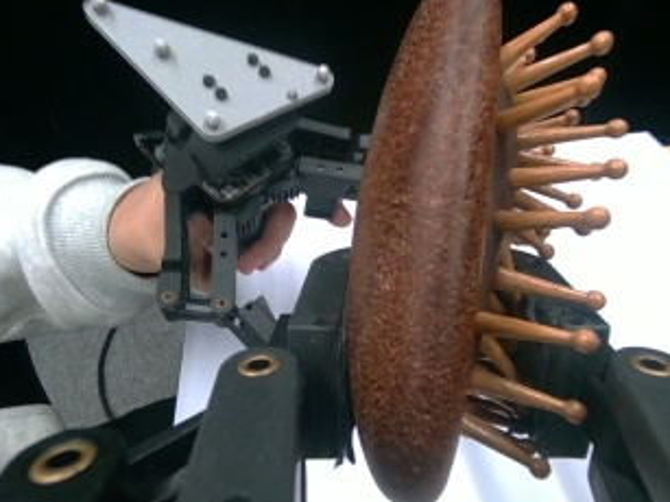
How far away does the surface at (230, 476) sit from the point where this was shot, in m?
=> Approximately 0.050 meters.
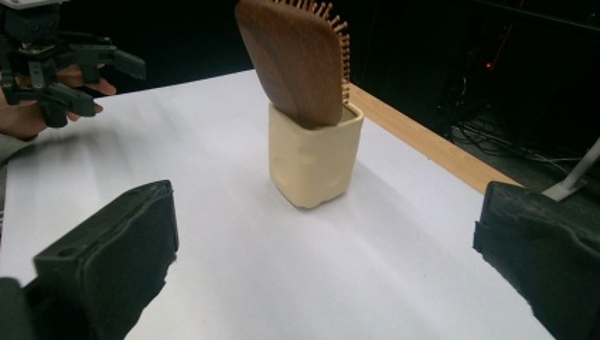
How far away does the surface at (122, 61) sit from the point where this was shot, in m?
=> Approximately 0.378 meters.
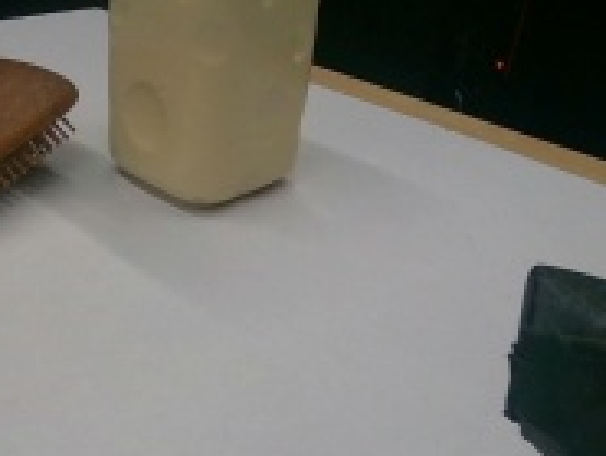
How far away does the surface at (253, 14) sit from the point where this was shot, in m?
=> Approximately 0.315 meters.
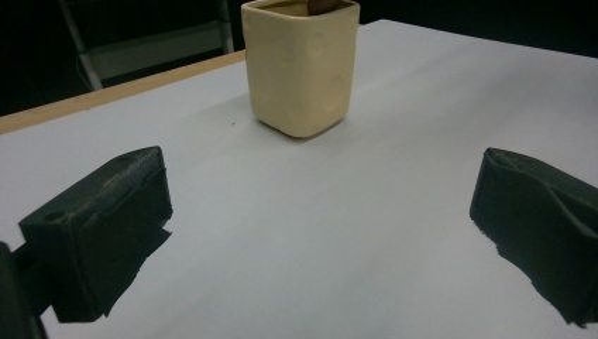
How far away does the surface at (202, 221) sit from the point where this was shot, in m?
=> Approximately 0.215 meters.
